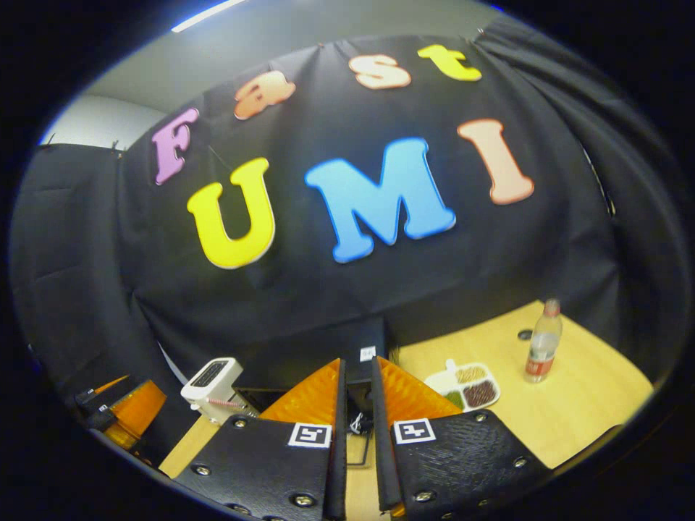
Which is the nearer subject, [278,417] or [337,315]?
[278,417]

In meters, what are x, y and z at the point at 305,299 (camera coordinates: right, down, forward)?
(-0.120, 0.128, 0.648)

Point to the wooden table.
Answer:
(581, 405)

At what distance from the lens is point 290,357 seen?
0.487 meters

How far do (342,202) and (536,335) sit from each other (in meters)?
0.546

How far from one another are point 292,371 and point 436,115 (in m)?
0.770

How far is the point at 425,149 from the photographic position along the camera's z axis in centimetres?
49.1

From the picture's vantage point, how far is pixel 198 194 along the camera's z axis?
604 millimetres

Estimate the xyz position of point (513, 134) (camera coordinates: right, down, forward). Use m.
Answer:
(0.464, -0.409, 0.427)

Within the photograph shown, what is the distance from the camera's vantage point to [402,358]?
0.612m

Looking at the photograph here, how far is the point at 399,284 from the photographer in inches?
23.55

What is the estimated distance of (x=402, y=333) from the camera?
0.643m

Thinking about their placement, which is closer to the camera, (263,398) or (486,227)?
(263,398)

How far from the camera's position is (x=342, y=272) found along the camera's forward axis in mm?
609

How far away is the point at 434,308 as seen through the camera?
1.995 feet

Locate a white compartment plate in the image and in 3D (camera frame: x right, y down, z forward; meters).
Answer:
[465, 388], at (0.262, 0.322, 0.393)

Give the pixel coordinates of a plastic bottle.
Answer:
(543, 344)

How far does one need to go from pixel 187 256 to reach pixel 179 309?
8.05 inches

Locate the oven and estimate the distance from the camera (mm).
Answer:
(363, 346), 446 mm

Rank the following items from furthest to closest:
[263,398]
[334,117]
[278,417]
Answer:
[334,117] → [263,398] → [278,417]

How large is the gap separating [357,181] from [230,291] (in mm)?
529
